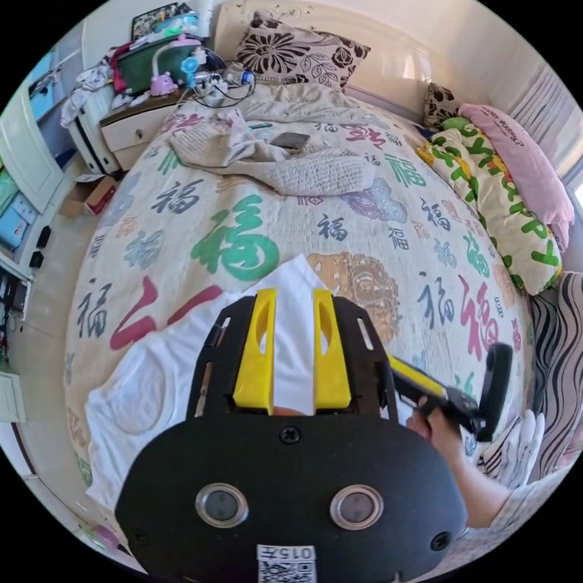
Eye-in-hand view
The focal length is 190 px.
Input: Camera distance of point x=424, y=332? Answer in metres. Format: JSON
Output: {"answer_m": 0.265}
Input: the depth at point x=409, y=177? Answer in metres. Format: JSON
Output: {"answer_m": 0.414}
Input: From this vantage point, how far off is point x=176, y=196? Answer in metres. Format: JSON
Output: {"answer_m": 0.293}
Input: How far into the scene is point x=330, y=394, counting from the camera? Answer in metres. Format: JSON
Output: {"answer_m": 0.063}
